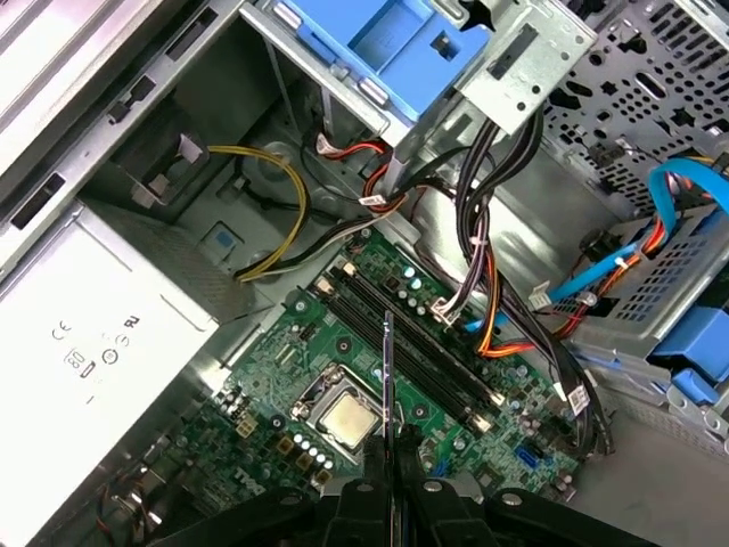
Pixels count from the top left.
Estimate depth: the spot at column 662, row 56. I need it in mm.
229 millimetres.

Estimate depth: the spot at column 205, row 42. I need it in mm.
184 millimetres.

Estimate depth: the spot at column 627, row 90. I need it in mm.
263 millimetres.

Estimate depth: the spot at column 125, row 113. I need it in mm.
181 millimetres.

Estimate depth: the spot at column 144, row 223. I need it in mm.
243 millimetres.

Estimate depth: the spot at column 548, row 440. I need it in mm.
336 millimetres.

